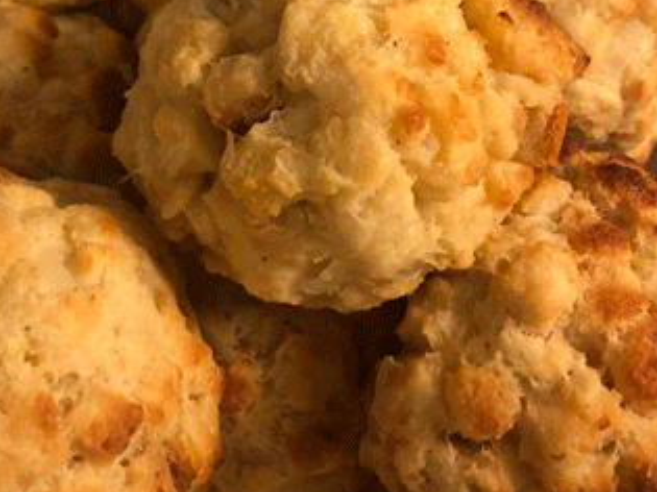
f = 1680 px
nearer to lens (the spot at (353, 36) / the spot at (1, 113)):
the spot at (353, 36)
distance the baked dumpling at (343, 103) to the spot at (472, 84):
0.8 inches
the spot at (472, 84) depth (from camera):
10.2 inches
